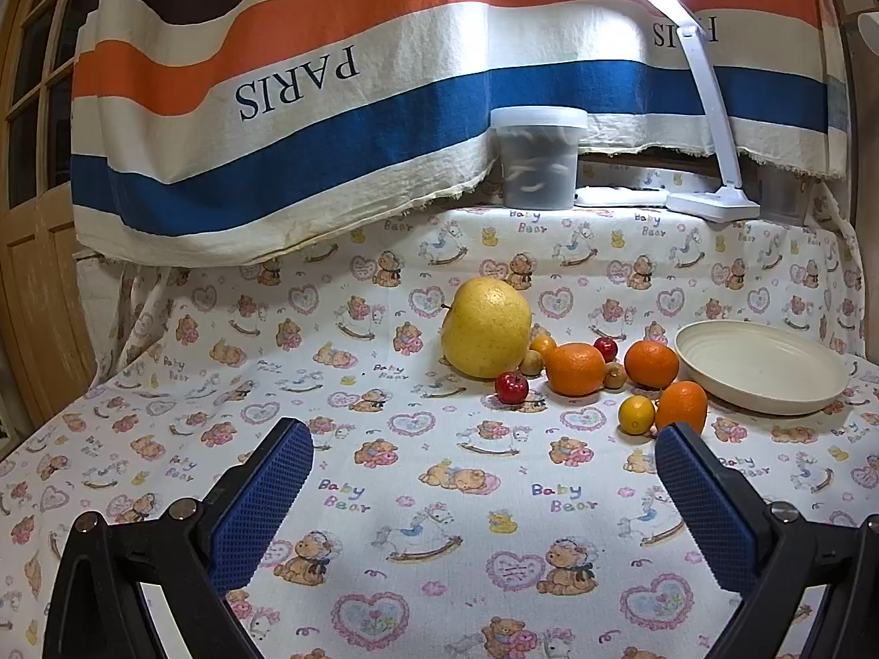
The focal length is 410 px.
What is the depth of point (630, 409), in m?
0.27
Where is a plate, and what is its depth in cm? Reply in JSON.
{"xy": [764, 368], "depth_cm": 34.4}
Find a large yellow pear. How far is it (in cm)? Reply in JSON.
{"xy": [485, 327], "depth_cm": 33.0}
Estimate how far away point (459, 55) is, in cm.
33.0
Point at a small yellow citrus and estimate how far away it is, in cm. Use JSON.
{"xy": [635, 414], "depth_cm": 26.9}
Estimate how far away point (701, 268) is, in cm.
41.2
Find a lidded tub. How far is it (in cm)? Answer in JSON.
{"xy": [539, 157], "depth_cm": 38.8}
